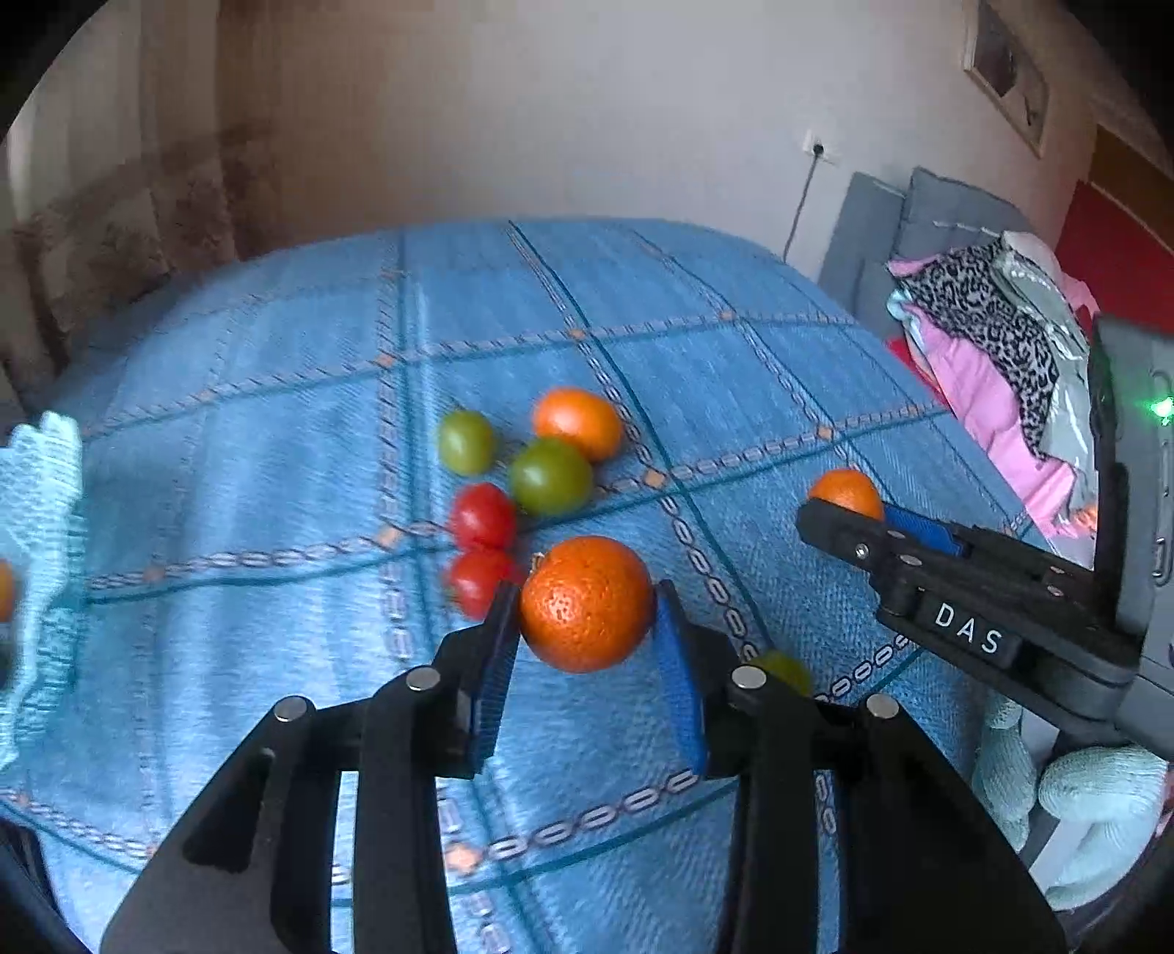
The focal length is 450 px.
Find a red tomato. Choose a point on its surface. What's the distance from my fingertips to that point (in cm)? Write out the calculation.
Where the fingertips would meet: at (583, 600), depth ≈ 13.1 cm
Red tomato: at (483, 518), depth ≈ 16.4 cm
Ahead = object depth - fingertip depth = 16.4 - 13.1 = 3.3 cm
Right of the fingertips ≈ -3.7 cm
Down from the fingertips ≈ -2.1 cm
Straight-line distance = sqrt(ahead^2 + right^2 + down^2) = sqrt(3.3^2 + (-3.7)^2 + (-2.1)^2) = 5.4 cm
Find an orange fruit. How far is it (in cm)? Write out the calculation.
Location: (588, 597)
Edges: (587, 536), (587, 671)
Apparent size = 671 - 536 = 135 px
Physical size ≈ 3.5 cm
Depth = focal length * physical size / apparent size = 450 * 3.5 / 135 = 11.7 cm
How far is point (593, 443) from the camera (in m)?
0.20
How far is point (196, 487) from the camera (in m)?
0.17
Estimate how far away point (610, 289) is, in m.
0.34
